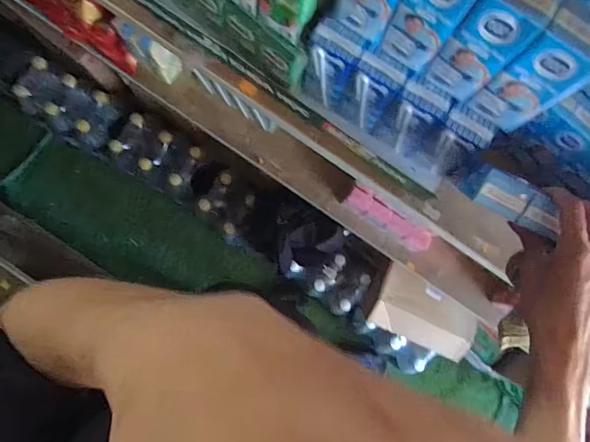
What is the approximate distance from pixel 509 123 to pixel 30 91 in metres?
1.25

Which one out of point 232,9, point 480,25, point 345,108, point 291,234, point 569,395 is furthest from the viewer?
point 291,234

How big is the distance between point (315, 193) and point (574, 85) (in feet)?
2.19

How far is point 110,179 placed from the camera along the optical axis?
57.20 inches

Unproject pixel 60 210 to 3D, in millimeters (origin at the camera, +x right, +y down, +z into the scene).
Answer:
(-819, -37, 1453)

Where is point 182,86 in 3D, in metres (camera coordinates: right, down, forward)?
(-0.253, -0.305, 0.914)

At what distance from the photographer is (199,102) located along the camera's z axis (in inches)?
35.89

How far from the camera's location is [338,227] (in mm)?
1006

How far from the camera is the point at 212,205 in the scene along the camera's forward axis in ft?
3.65

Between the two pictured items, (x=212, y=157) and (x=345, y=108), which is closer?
(x=345, y=108)

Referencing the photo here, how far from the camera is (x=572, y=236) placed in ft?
1.11

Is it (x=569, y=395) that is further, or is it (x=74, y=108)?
(x=74, y=108)

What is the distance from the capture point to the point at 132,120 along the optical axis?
111.7 cm

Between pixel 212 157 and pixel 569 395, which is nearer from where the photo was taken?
pixel 569 395

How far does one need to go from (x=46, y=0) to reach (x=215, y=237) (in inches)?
30.02

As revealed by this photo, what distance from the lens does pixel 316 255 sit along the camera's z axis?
1078 mm

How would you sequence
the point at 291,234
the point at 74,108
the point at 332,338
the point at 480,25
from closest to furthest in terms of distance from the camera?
the point at 480,25, the point at 291,234, the point at 74,108, the point at 332,338

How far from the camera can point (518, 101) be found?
1.096ft

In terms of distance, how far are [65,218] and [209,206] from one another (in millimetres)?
669

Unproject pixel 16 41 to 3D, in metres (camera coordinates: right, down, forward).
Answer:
(-0.842, -0.547, 1.254)

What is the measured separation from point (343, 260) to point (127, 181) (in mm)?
834

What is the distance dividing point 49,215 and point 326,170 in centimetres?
107.4

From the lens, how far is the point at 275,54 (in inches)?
16.72
